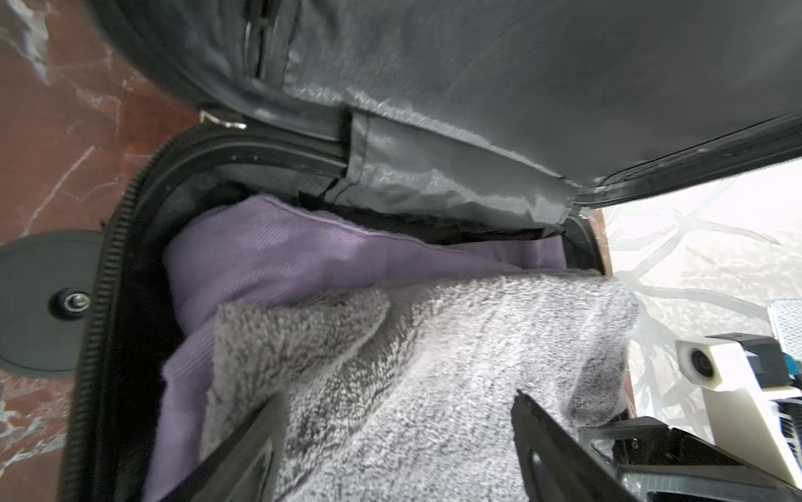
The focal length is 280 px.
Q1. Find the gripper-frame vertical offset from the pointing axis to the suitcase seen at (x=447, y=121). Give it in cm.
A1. 7.7 centimeters up

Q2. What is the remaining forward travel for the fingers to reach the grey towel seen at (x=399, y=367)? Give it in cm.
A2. 2.4 centimeters

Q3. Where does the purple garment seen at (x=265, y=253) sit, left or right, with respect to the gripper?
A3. left

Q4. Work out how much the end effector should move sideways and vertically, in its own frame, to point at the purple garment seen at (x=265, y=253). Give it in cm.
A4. 5.1 centimeters to the left, 3.7 centimeters up

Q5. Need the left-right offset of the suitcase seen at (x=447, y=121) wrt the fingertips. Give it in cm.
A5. 2.9 centimeters to the right

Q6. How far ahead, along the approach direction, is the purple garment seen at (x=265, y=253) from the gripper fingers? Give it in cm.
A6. 3.7 centimeters

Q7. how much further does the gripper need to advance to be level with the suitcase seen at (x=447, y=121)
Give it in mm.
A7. 112 millimeters

